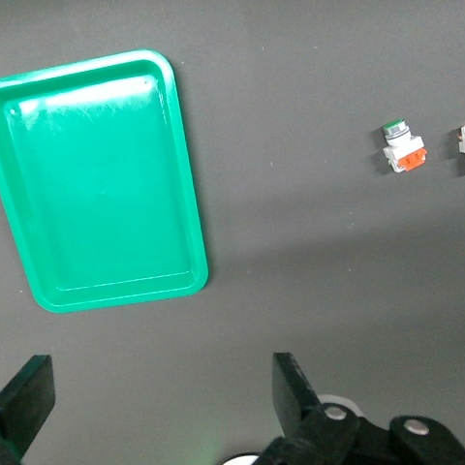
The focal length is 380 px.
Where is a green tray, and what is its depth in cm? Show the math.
Position in the image: (84, 138)
Opposite edges: (68, 65), (116, 304)
Size in pixels = sqrt((116 - 68)^2 + (304 - 65)^2) = 244 px
Actual size ≈ 33.2 cm
Distance from the camera = focal length * actual size / size in pixels = 380 * 33.2 / 244 = 51.7 cm
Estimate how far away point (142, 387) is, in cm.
63.5
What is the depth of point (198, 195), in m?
0.530
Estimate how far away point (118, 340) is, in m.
0.610
